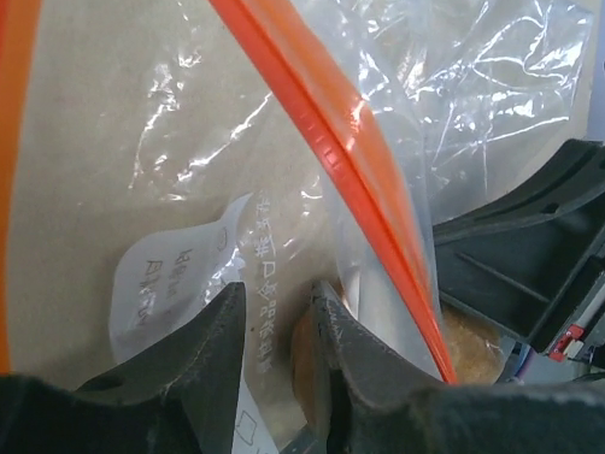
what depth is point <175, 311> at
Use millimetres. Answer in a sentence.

Point <175, 311> appears at a camera distance of 146 mm.

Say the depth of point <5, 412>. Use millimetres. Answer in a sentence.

Point <5, 412> sits 33 mm from the camera.

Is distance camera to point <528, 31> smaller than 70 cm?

yes

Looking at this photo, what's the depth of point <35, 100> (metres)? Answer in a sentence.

The depth of point <35, 100> is 0.108 m.

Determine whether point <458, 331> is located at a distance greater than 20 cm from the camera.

yes

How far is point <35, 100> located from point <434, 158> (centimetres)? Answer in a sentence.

Point <434, 158> lies at a distance from point <35, 100> of about 20.9 cm.

